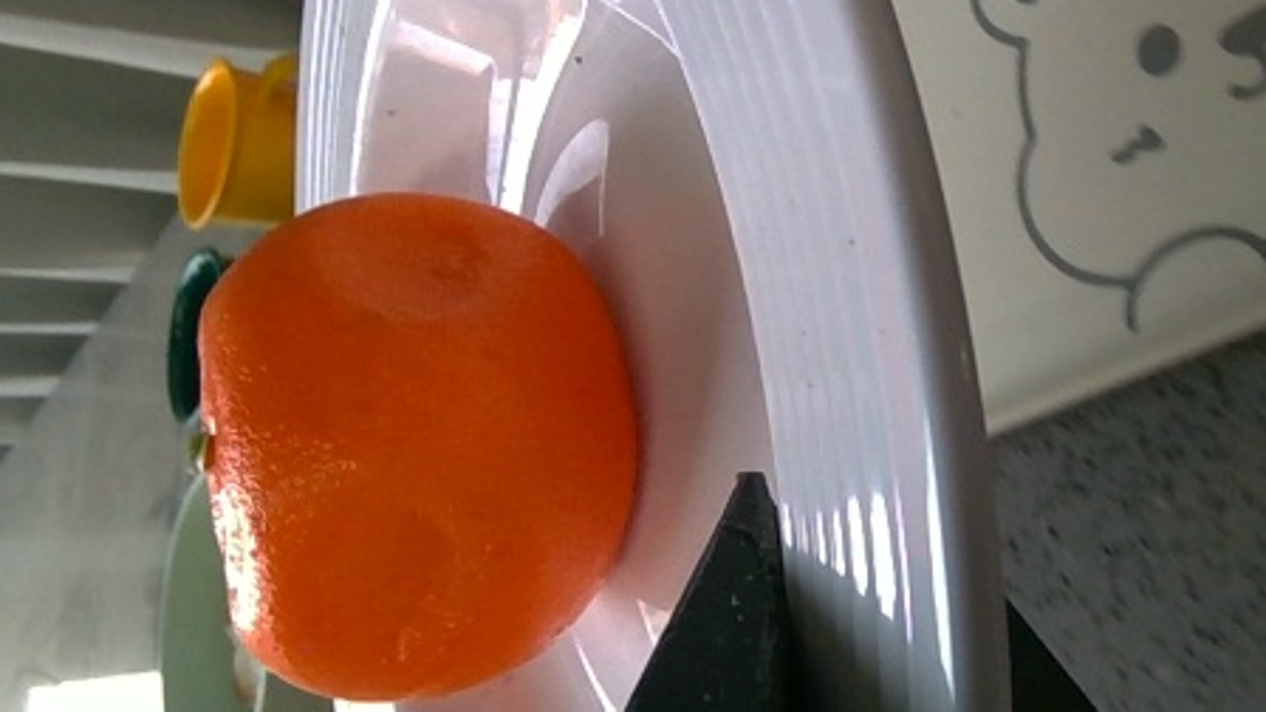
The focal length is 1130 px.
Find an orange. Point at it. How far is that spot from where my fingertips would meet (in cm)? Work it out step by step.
Where the fingertips would meet: pixel (829, 506), depth ≈ 10.0 cm
Orange: pixel (416, 394), depth ≈ 14.4 cm
Forward = object depth − fingertip depth = 14.4 − 10.0 = 4.4 cm
Right of the fingertips ≈ -4.9 cm
Down from the fingertips ≈ -0.5 cm
Distance = √(forward² + right² + down²) = √(4.4² + (-4.9)² + (-0.5)²) = 6.6 cm
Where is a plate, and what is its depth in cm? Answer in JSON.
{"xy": [600, 12], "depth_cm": 15.9}
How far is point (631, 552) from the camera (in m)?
0.166
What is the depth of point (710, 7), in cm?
8.2
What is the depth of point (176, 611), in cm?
48.2
